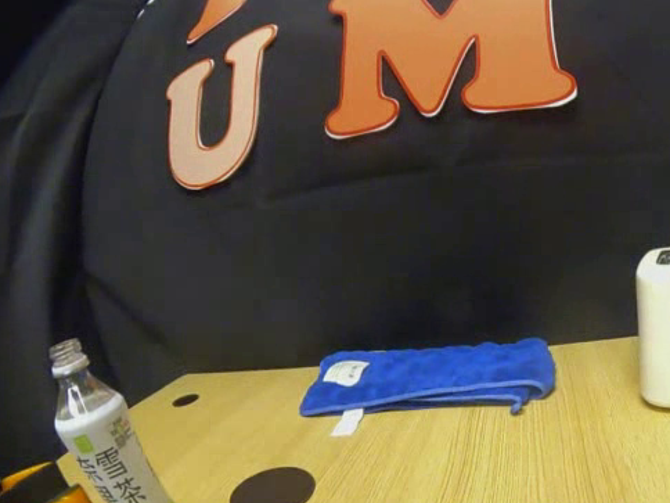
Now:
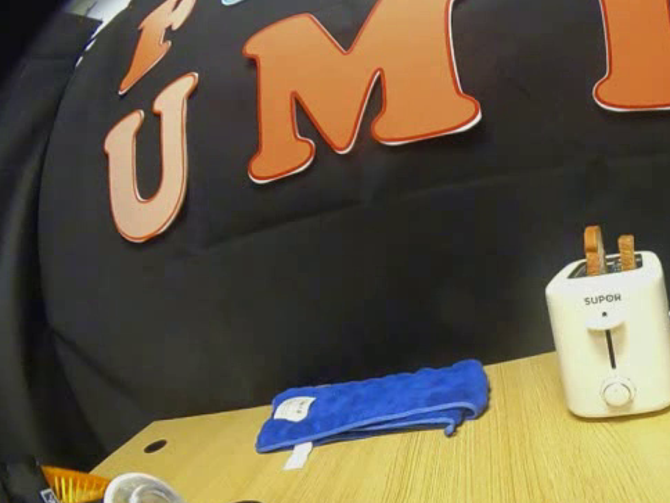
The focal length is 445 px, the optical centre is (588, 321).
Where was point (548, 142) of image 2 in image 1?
[640, 127]
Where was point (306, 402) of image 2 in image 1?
[359, 367]
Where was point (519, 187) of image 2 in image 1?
[607, 170]
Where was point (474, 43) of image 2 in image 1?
[573, 21]
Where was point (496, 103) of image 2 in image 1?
[591, 82]
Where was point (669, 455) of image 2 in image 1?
out of view
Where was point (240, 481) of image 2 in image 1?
[280, 445]
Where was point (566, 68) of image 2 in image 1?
[663, 56]
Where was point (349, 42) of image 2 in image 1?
[444, 7]
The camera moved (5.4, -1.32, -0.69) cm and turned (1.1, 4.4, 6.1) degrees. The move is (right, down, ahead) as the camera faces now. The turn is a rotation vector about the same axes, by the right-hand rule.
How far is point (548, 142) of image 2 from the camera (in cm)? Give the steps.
In image 1: (640, 127)
Lens distortion: too large to triangulate
Depth ≈ 59.5 cm
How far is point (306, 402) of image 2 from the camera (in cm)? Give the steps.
In image 1: (359, 367)
Lens distortion: too large to triangulate
Depth ≈ 55.2 cm
